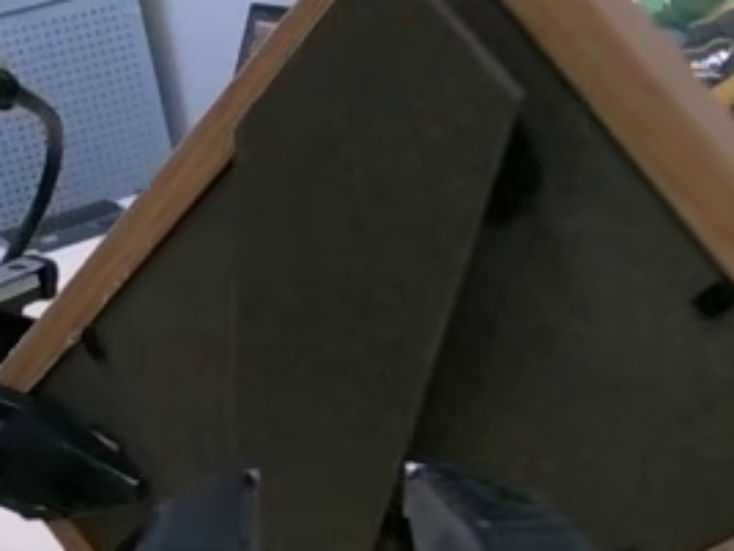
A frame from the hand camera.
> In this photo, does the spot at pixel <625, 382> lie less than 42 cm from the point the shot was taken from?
Yes.
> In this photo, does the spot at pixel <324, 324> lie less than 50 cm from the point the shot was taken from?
Yes.
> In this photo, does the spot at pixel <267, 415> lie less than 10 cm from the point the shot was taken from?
No.
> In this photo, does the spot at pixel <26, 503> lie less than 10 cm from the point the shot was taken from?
No.
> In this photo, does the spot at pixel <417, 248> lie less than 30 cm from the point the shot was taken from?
Yes.
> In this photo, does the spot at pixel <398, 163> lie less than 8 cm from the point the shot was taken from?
No.
